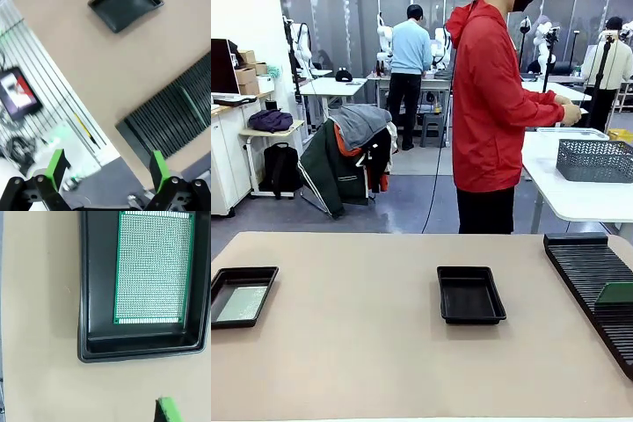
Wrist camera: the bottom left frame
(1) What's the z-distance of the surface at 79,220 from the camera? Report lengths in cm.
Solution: Depth: 23.9 cm.
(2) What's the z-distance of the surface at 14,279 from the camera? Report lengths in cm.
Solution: Depth: 27.7 cm.
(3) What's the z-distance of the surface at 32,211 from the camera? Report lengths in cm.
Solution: Depth: 25.8 cm.
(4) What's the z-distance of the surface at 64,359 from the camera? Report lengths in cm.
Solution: Depth: 31.7 cm.
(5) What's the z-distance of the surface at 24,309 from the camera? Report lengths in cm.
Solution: Depth: 29.0 cm.
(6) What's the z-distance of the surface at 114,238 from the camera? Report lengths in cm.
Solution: Depth: 28.0 cm.
